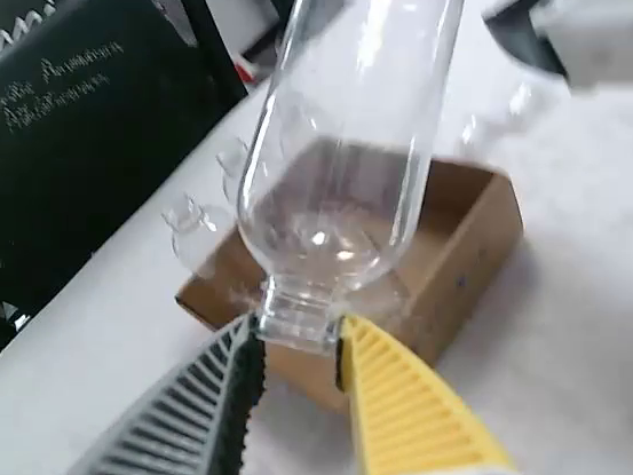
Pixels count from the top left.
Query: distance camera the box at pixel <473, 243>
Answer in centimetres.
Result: 27 centimetres
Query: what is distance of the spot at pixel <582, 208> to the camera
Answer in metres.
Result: 0.30 metres
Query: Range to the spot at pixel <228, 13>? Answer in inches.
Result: 83 inches
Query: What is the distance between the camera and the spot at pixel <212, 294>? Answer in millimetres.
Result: 354 millimetres
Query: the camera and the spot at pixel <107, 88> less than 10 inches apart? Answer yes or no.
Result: No
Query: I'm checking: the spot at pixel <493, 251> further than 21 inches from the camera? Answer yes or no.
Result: No
